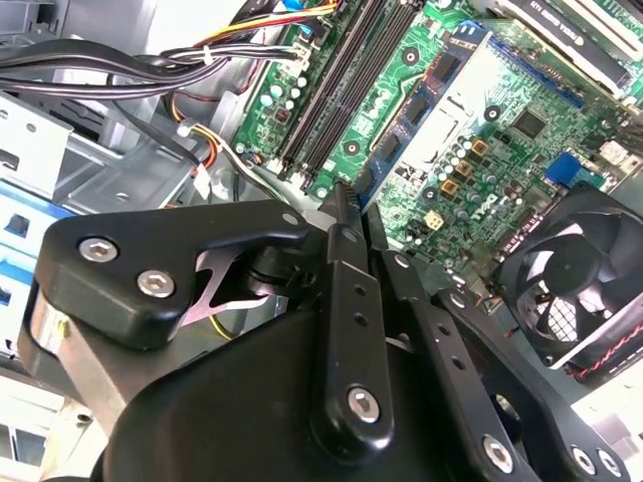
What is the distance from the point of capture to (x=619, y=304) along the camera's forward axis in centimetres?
20.3

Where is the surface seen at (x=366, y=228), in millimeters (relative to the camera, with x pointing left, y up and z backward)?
(-17, 3, -146)

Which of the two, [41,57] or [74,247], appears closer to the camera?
[74,247]

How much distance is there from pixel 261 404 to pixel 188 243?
0.040 meters

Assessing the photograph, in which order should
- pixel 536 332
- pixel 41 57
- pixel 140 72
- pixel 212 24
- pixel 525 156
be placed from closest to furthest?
pixel 41 57 → pixel 140 72 → pixel 536 332 → pixel 212 24 → pixel 525 156

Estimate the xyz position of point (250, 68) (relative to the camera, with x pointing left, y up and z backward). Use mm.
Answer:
(50, 122, -285)

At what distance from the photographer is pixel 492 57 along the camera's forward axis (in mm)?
271

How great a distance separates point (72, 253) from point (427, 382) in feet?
0.242

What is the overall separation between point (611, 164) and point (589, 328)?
0.138 m

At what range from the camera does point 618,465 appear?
8.4 centimetres

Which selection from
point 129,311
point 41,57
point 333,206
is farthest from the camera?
point 41,57

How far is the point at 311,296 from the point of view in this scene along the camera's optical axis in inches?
4.13

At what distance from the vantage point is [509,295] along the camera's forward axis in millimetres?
278

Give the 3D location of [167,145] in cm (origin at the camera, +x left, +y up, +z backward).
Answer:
(9.1, 5.5, -23.7)

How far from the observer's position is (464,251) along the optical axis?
34.9 cm

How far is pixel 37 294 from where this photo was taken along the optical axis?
0.245ft

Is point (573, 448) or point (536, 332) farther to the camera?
point (536, 332)

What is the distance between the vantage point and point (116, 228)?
82 millimetres

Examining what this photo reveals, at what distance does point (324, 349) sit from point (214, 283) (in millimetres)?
38

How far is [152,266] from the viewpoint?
0.255 feet

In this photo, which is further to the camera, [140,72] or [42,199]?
[140,72]

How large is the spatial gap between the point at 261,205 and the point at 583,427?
9.7 cm

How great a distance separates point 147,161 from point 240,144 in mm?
86
